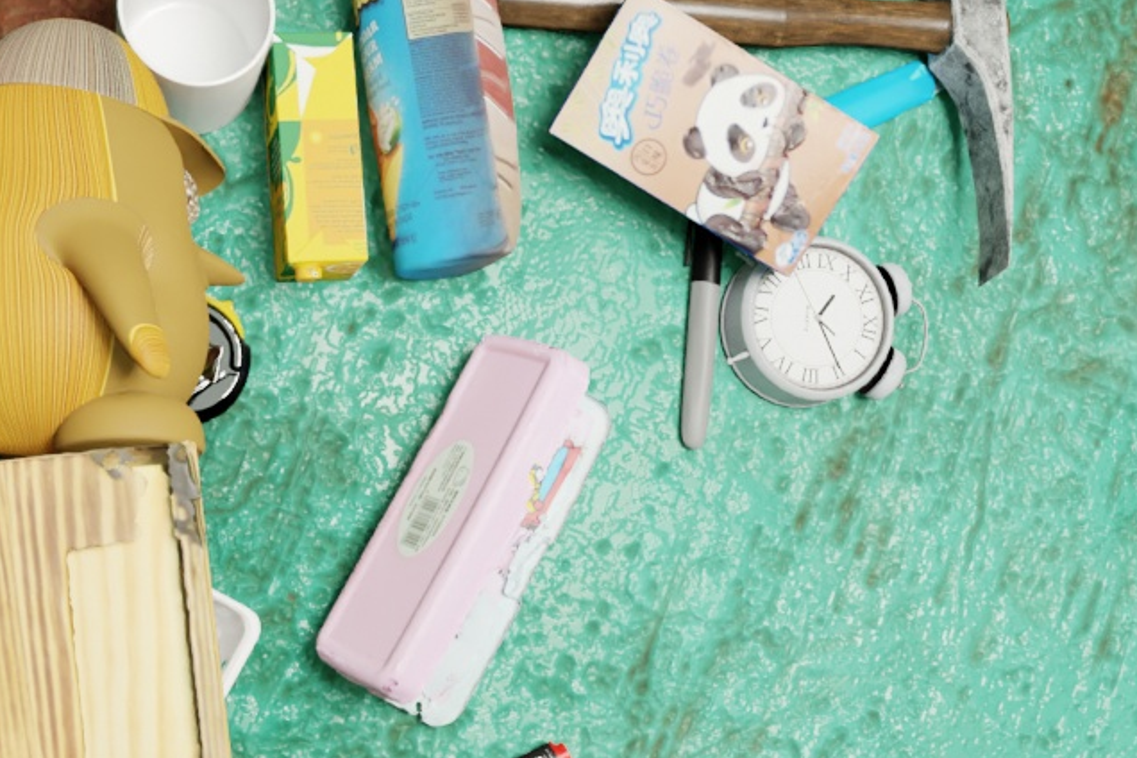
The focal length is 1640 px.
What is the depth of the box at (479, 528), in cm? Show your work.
Edges: (565, 353), (375, 695)
True size: about 20.7 cm
Apparent size = sqrt((565 - 375)^2 + (695 - 353)^2) = 391 px
Distance from the camera = focal length * true size / apparent size = 1640 * 20.7 / 391 = 86.8 cm
